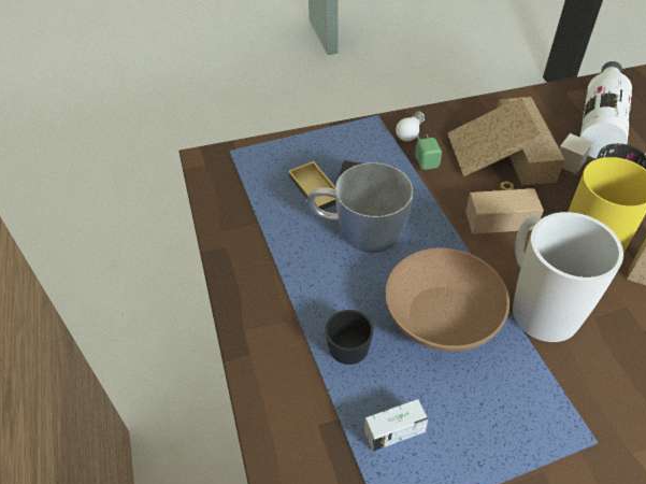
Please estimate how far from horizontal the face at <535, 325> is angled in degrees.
85

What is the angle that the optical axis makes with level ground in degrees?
49

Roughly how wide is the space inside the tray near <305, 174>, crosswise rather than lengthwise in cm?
3

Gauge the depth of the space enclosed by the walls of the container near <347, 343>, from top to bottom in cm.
3

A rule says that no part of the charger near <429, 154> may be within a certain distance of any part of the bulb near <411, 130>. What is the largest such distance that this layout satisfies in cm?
1

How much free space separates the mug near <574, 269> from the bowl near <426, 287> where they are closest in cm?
1

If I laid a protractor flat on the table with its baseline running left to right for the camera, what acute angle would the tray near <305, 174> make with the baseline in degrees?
60

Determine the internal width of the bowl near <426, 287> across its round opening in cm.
13

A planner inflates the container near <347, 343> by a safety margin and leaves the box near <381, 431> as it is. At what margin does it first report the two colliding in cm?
7

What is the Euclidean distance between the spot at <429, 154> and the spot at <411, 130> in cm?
6

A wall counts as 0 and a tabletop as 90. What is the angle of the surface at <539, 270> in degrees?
1

